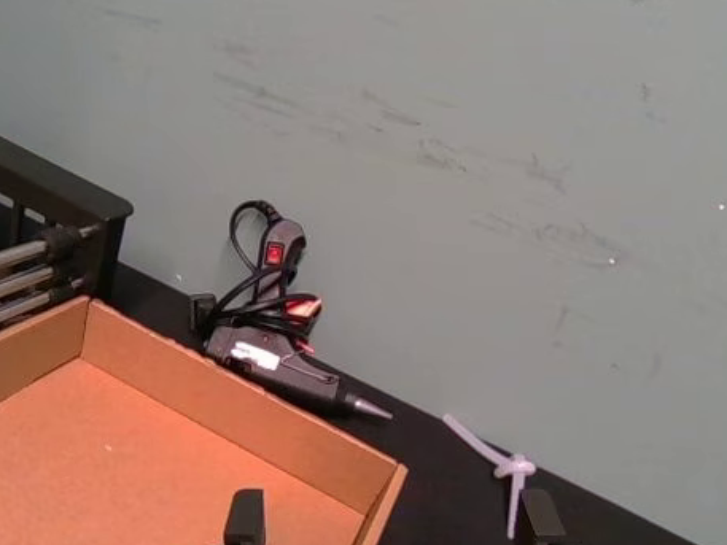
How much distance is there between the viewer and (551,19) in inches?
13.42

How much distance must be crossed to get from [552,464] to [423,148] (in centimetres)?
22.9

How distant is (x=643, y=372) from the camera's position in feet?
1.245

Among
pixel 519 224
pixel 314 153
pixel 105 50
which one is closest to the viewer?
pixel 519 224

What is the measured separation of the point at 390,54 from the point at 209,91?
12.5 cm

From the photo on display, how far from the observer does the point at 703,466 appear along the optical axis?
38.5 centimetres

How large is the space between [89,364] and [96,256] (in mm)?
64

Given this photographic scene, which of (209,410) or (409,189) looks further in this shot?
(409,189)

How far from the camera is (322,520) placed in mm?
313

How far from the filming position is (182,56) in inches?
16.42

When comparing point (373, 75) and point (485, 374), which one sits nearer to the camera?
point (373, 75)

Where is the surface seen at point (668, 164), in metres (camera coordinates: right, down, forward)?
(0.166, -0.059, 0.342)

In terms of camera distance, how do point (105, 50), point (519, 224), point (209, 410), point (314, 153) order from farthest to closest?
1. point (105, 50)
2. point (314, 153)
3. point (519, 224)
4. point (209, 410)

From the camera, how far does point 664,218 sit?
350 millimetres

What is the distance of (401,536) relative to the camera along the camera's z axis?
32.3 cm

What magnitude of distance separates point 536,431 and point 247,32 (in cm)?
31.7

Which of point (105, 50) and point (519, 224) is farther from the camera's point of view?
point (105, 50)

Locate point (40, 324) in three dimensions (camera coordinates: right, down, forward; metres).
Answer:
(-0.163, 0.027, 0.316)

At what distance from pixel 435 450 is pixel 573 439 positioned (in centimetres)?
9.4

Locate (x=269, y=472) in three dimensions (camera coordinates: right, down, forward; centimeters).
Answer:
(-5.0, 10.7, 32.9)

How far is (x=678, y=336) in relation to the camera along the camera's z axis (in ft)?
1.202

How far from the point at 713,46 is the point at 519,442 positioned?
0.261 metres

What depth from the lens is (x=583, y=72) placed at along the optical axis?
34.3cm
